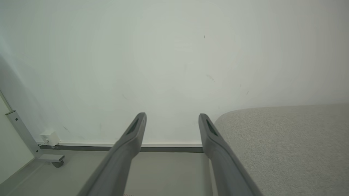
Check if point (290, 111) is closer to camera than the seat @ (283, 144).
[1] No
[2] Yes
[1] No
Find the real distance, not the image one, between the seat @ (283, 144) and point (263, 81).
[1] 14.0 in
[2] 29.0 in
[1] 14.0 in
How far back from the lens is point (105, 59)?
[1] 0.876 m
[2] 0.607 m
[2] 0.607 m
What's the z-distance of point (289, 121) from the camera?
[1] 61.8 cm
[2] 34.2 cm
[2] 34.2 cm
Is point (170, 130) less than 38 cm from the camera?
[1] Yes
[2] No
[2] No
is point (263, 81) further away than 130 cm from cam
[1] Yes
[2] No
[2] No
